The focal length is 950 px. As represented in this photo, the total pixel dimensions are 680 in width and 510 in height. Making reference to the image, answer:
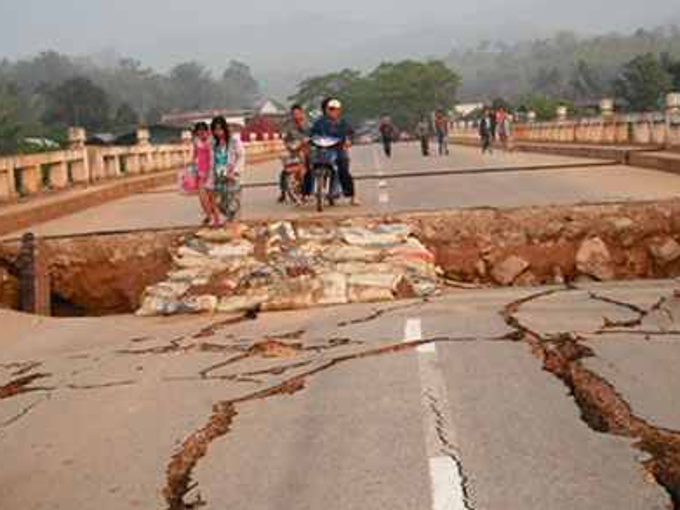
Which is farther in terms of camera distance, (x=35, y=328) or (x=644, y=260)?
(x=644, y=260)

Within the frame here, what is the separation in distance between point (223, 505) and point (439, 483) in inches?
40.1

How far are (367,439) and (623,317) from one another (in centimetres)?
385

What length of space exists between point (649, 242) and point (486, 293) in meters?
3.11

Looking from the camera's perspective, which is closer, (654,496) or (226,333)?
(654,496)

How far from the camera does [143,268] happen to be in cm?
1253

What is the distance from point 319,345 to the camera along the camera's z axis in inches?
312

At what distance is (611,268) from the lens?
11.9 metres

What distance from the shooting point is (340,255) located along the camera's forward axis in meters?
11.4

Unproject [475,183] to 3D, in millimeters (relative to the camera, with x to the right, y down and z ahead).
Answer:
(2545, -1336, 17781)

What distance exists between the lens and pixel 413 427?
5.29 metres

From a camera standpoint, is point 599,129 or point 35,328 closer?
point 35,328

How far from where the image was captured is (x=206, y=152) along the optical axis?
13105mm

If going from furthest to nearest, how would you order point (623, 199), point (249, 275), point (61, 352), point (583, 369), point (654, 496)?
point (623, 199), point (249, 275), point (61, 352), point (583, 369), point (654, 496)

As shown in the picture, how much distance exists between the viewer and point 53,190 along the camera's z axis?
20.0m

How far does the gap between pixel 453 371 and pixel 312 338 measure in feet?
6.73

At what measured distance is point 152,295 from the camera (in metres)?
10.7

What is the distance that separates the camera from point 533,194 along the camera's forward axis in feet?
47.8

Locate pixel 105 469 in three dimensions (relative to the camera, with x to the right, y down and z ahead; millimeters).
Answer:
(-1269, 1160, 5182)

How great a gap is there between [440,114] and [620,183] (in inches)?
863

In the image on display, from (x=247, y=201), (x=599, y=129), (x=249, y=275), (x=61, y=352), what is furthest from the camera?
(x=599, y=129)

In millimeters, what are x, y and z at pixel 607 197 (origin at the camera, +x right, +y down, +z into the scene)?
(3785, -814, 13285)

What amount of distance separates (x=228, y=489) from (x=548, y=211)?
28.5ft
